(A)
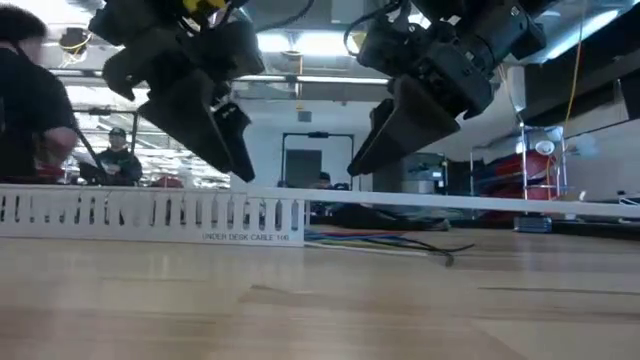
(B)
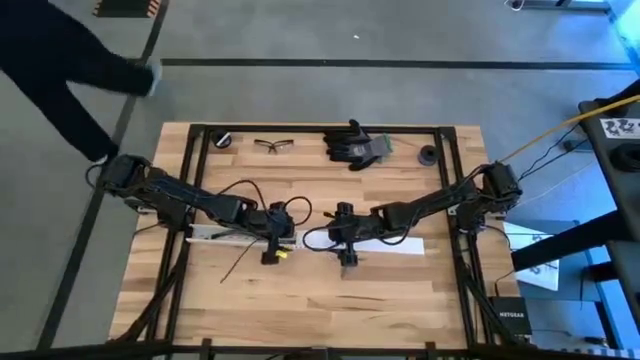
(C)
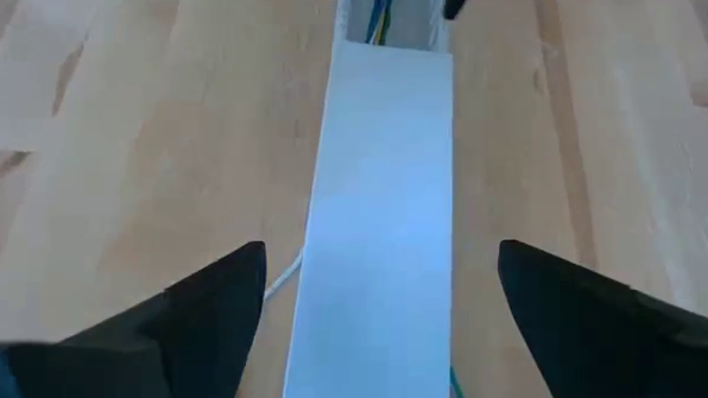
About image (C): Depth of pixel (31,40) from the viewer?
20.2 centimetres
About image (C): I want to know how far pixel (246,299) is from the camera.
9.0 centimetres
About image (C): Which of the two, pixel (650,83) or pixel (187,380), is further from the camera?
Pixel (650,83)
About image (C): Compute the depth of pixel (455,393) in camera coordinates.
15.5 centimetres
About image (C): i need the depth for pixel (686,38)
24.8 centimetres
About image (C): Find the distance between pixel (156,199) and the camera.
17.6 centimetres
